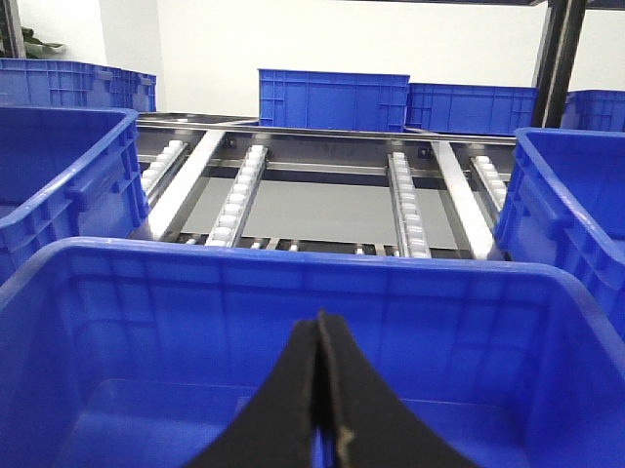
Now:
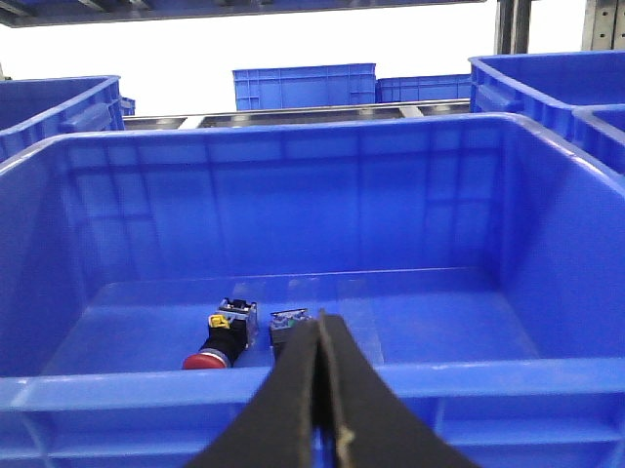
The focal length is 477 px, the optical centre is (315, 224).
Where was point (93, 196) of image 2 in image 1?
[94, 301]
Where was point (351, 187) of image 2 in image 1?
[373, 321]
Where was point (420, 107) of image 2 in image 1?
[453, 144]
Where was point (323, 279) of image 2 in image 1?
hidden
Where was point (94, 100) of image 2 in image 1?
[107, 151]
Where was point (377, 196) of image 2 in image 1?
[401, 332]
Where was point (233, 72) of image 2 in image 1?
[260, 71]
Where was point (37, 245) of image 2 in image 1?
[30, 375]
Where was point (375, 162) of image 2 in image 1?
[403, 301]
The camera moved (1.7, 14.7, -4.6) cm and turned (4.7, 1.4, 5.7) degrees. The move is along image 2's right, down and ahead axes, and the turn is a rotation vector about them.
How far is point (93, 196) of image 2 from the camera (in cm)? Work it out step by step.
Same point in image 1: (94, 301)
Lens distortion: small
Without the rotation = (94, 301) rotated by (-4.7, -1.4, -5.7) degrees = (86, 366)
Disparity in y = 366 - 196 = 170 px
Pixels from centre = 366 - 224 = 142 px
Depth = (focal length * move down - pixels from centre * move ahead) / disparity = (477 * 14.7 - 142 * (-4.6)) / 170 = (7011.9 - (-653.2)) / 170 = 7665.1 / 170 = 45.1 cm
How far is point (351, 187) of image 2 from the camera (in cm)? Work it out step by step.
Same point in image 1: (373, 321)
Lens distortion: small
Without the rotation = (373, 321) rotated by (-4.7, -1.4, -5.7) degrees = (374, 356)
Disparity in y = 356 - 187 = 169 px
Pixels from centre = 356 - 224 = 132 px
Depth = (focal length * move down - pixels from centre * move ahead) / disparity = (477 * 14.7 - 132 * (-4.6)) / 169 = (7011.9 - (-607.2)) / 169 = 7619.1 / 169 = 45.1 cm
